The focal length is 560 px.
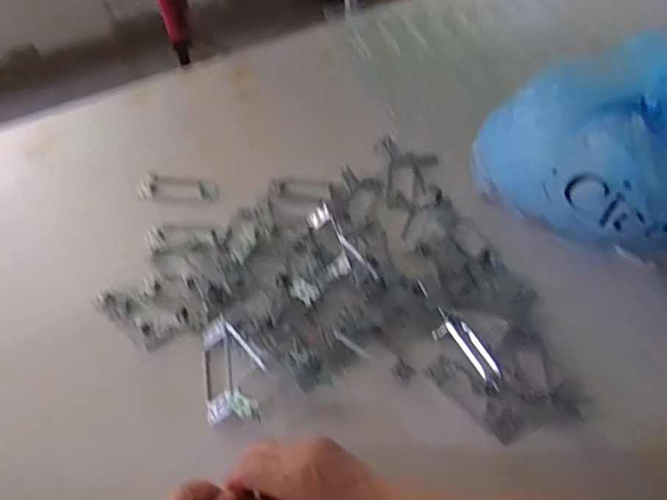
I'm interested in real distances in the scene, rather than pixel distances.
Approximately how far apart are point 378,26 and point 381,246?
1.799 ft

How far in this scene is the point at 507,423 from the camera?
1.790ft

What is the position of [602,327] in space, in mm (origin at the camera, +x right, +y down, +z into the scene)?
(330, 95, 679)

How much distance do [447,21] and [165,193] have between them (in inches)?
26.07

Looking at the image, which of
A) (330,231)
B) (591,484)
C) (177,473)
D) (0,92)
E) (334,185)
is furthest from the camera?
(0,92)

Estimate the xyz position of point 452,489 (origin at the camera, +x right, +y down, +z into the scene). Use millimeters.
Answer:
(112, 225, 525)

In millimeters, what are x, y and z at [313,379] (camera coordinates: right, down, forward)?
(-20, 133, 577)

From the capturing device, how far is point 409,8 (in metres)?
1.09

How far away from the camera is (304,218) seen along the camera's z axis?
2.366 ft

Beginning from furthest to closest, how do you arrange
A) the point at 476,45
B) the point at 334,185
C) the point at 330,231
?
the point at 476,45 → the point at 334,185 → the point at 330,231

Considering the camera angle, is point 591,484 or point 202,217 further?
point 202,217

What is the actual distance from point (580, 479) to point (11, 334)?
0.67 meters

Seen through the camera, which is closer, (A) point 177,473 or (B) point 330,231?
(A) point 177,473

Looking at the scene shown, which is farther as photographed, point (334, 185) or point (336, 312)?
point (334, 185)

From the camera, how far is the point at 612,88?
71.4cm

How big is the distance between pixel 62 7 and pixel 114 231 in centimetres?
206.2

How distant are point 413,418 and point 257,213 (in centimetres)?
33.4

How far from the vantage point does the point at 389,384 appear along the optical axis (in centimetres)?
57.4

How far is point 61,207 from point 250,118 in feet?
1.05

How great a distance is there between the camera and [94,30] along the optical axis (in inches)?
96.21

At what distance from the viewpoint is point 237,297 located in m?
0.65

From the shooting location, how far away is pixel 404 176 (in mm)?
789

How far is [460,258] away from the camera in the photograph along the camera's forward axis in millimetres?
689
